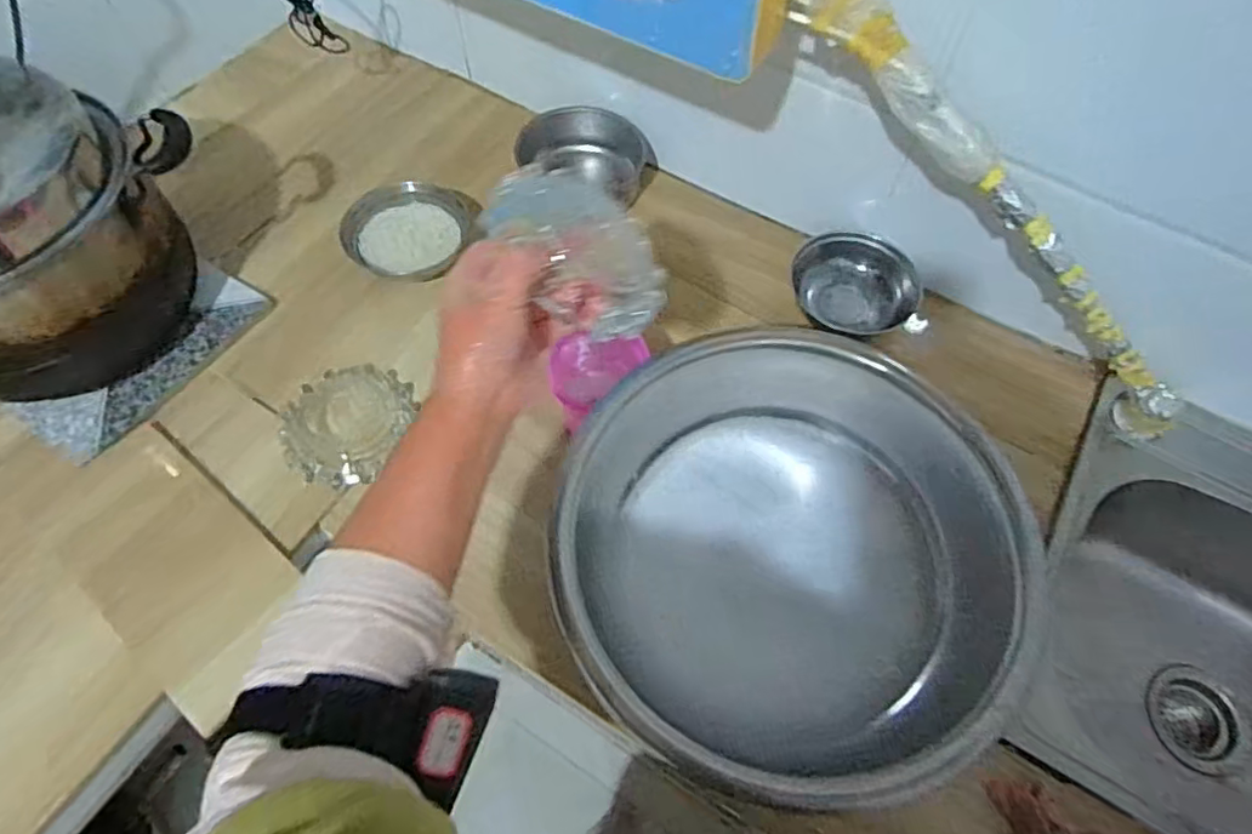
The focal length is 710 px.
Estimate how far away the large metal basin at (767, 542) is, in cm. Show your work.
Edge pixels: (550, 564), (1044, 564)
True span ≈ 43.1 cm
Span in the image = 1044 − 550 = 494 px
Distance = focal length × true span ÷ span in the image = 710 × 43.1 ÷ 494 = 61.9 cm
